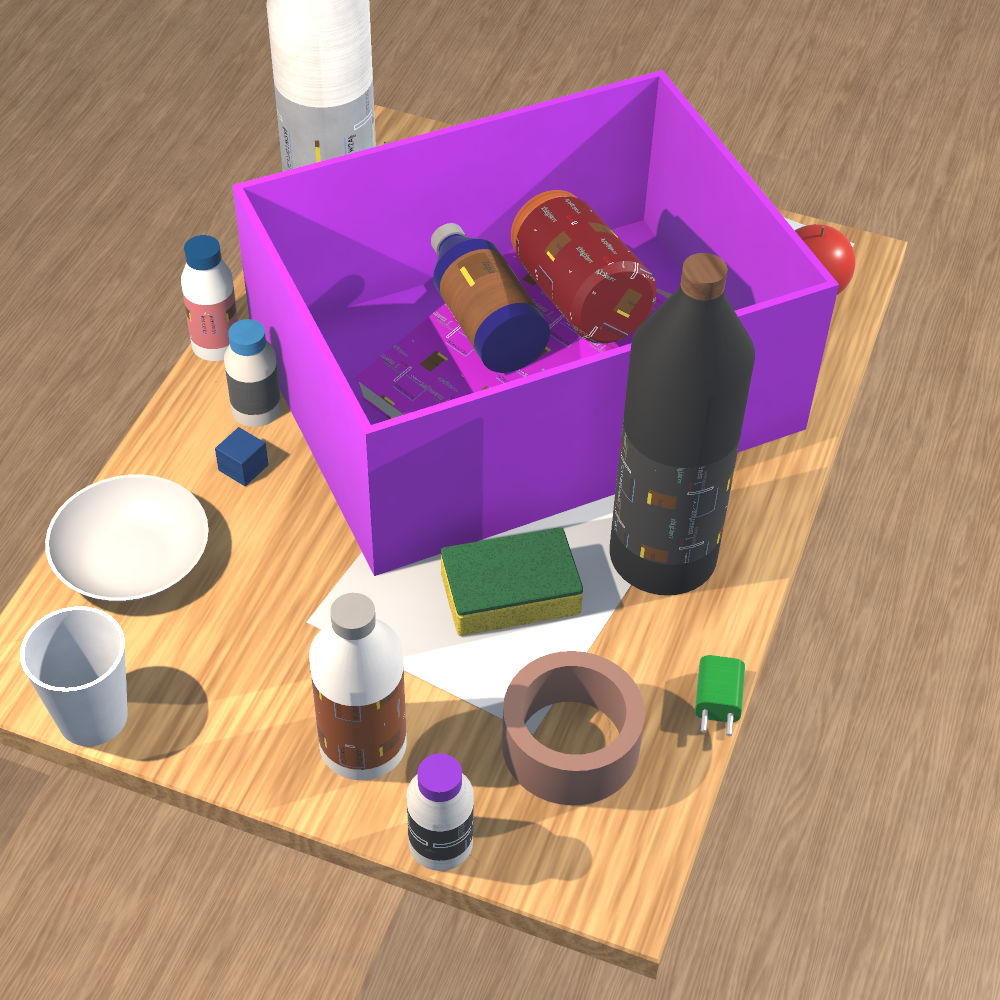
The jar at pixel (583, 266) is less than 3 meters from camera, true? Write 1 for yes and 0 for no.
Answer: 1
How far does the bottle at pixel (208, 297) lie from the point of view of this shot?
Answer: ~1.49 meters
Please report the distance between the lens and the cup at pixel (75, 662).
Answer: ~1.30 meters
